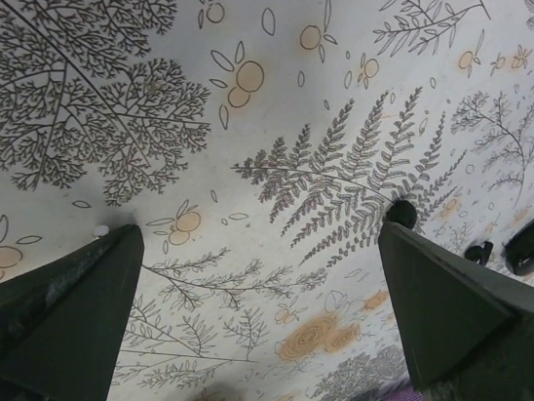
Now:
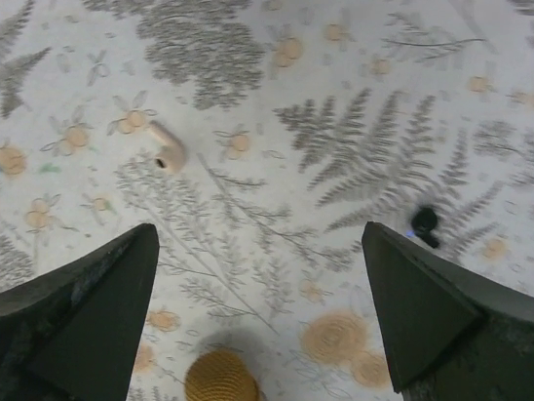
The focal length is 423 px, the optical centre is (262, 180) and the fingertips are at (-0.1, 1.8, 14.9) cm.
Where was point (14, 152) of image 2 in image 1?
out of view
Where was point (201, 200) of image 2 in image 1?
[145, 302]
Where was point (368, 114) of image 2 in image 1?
[349, 131]
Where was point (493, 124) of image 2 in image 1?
[473, 97]
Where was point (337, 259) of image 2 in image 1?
[312, 279]
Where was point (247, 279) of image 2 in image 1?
[218, 340]
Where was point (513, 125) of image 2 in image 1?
[488, 93]
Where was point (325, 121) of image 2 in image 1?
[300, 156]
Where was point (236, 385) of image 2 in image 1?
out of view
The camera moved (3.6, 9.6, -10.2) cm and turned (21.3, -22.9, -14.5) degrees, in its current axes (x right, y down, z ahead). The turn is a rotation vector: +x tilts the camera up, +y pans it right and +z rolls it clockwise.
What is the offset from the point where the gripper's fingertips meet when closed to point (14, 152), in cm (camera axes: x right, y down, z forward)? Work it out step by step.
Match in image 1: out of view, so can't triangulate
Depth by eye ≈ 24.5 cm
Right of the camera = (x - centre x) * depth / focal length = (14 - 262) * 24.5 / 423 = -14.4 cm
Down from the camera = (y - centre y) * depth / focal length = (152 - 180) * 24.5 / 423 = -1.6 cm
From the fingertips = (right, down, depth) - fingertips = (-14.4, -1.6, 24.5) - (-0.1, 1.8, 14.9) = (-14.3, -3.4, 9.6) cm
Between the fingers? no
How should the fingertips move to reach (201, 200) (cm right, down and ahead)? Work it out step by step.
Match in image 1: (145, 302)
Lens distortion: small
With the camera's turn undone = (145, 302) rotated by (-21.3, 22.9, 14.5) degrees = (259, 473)
Parallax in y = 473 - 200 = 273 px
Pixels from centre = 473 - 180 = 293 px
Depth = (focal length * move down - pixels from centre * move ahead) / parallax = (423 * 9.6 - 293 * (-10.2)) / 273 = (4060.8 - (-2988.6)) / 273 = 7049.4 / 273 = 25.8 cm
Right of the camera = (x - centre x) * depth / focal length = (201 - 262) * 25.8 / 423 = -3.7 cm
Down from the camera = (y - centre y) * depth / focal length = (200 - 180) * 25.8 / 423 = 1.2 cm
From the fingertips = (right, down, depth) - fingertips = (-3.7, 1.2, 25.8) - (-0.1, 1.8, 14.9) = (-3.6, -0.6, 10.9) cm
Between the fingers? no
